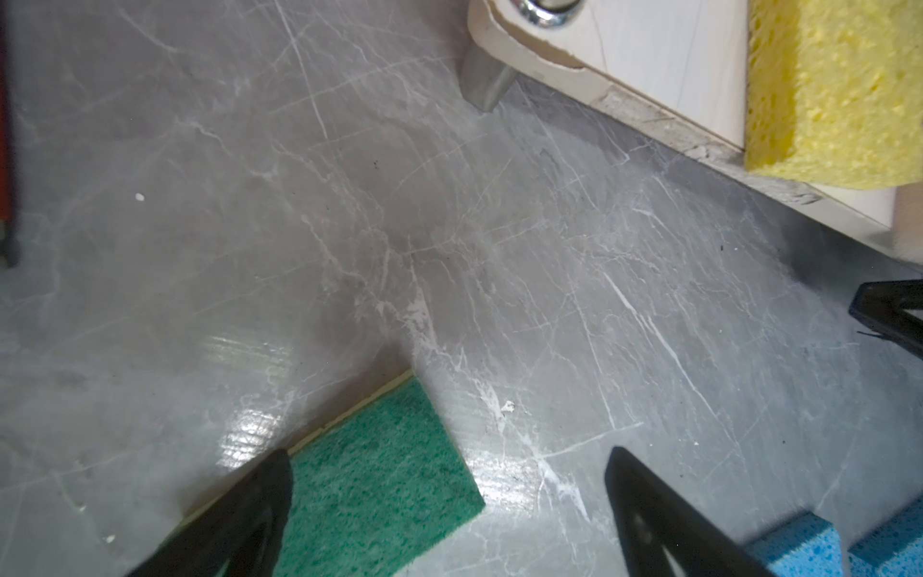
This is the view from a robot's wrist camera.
the dark green sponge at pixel [386, 489] left-right relation to gripper: Left.
Gripper-view vertical move to the blue sponge at pixel [799, 549]: Down.
the blue sponge at pixel [799, 549] distance along gripper axis: 54 millimetres.
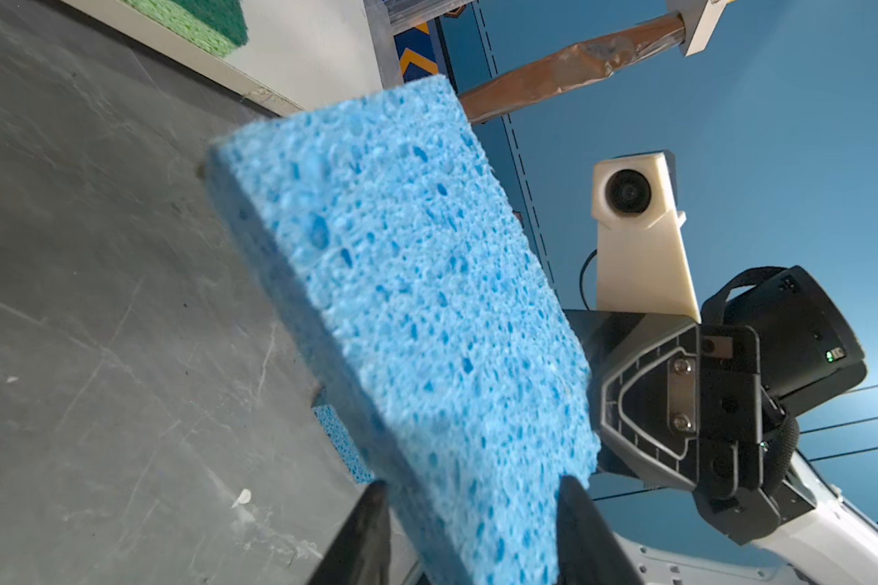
the blue sponge at pixel [360, 198] left-right relation to gripper: Left.
Gripper-view vertical move to the blue sponge at pixel [360, 198]: Up.
the blue sponge at pixel [360, 198] distance along gripper axis: 25 millimetres.
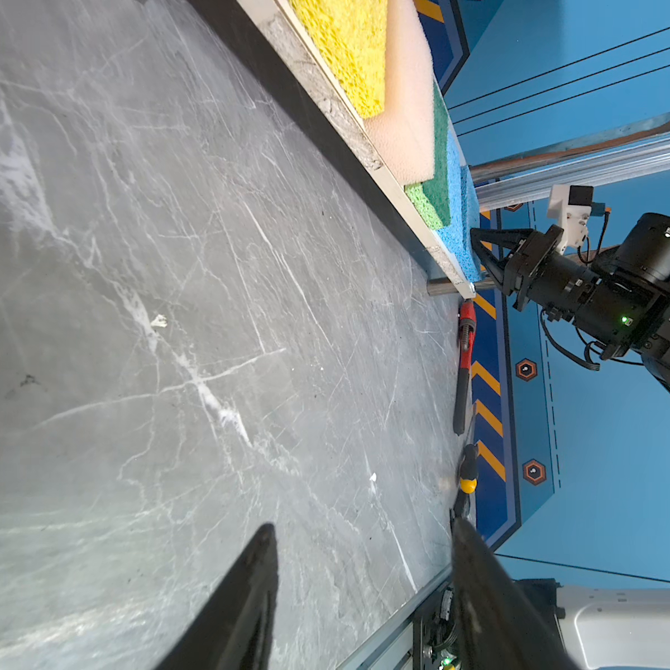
the pale-yellow sponge at pixel [344, 24] left-right relation to gripper: Left.
Gripper-view vertical move to the pale-yellow sponge at pixel [344, 24]: Up.
the pale-yellow sponge at pixel [344, 24] distance along gripper axis: 169 millimetres.
